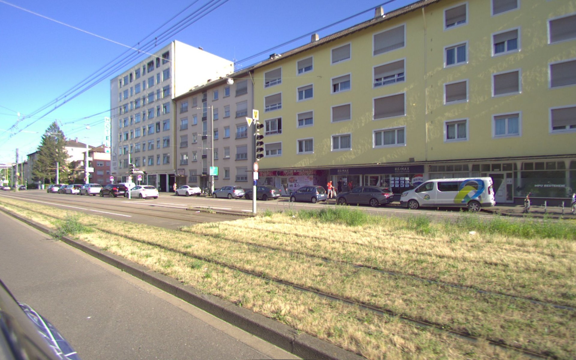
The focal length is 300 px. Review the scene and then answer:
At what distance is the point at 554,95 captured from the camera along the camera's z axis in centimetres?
1883

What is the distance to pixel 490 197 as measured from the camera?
56.7ft

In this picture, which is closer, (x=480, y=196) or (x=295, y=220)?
(x=295, y=220)

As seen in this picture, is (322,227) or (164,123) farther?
(164,123)

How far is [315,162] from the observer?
30.9 metres

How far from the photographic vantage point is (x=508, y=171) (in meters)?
20.6

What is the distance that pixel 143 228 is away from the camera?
10.00m

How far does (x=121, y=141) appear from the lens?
63572 millimetres

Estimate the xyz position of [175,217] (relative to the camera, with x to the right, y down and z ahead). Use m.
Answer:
(-5.02, 1.71, 13.88)

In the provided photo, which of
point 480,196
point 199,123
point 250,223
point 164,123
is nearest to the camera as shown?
point 250,223

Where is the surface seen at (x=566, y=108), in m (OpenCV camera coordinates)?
(17.48, -4.24, 18.51)

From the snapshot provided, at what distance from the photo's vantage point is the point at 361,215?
904 cm

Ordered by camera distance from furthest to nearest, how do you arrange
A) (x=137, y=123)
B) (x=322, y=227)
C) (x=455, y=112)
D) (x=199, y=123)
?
(x=137, y=123)
(x=199, y=123)
(x=455, y=112)
(x=322, y=227)

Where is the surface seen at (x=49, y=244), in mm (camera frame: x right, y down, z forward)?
(-6016, 1649, 7705)

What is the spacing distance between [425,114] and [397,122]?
7.36 feet

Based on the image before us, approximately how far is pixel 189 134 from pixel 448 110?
3643 centimetres

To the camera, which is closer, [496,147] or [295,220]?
[295,220]

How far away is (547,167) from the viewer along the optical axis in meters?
23.1

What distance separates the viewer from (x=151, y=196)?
31.0 metres

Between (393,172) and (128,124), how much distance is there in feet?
182

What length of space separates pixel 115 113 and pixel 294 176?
53467mm

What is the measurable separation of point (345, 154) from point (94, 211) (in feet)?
68.0

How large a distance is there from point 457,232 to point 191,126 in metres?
43.9
